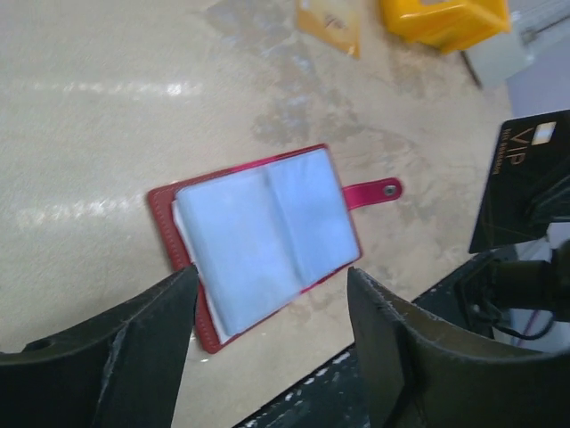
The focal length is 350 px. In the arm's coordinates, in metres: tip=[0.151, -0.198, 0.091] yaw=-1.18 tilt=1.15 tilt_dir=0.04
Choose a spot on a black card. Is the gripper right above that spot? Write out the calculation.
Black card: pixel (531, 160)
Spot straight below the gripper: (193, 277)
Gap right in the image ≈ 0.118 m
Gap up in the image ≈ 0.060 m
Image right, in the arm's axes = (cos(yaw), sin(yaw)) = (cos(-1.18), sin(-1.18)) = (0.381, -0.925)
Image up, in the arm's axes = (-sin(yaw), cos(yaw)) = (0.925, 0.381)
Move = gap right × image right + gap up × image up = 0.118 × (0.381, -0.925) + 0.060 × (0.925, 0.381) = (0.100, -0.086) m
New position = tip + move = (0.151, -0.198) + (0.100, -0.086) = (0.251, -0.284) m
Length of the move = √(0.100² + (-0.086)²) = 0.132 m
Lined up (within 0.02 m)? 0.132 ≥ 0.02, so no
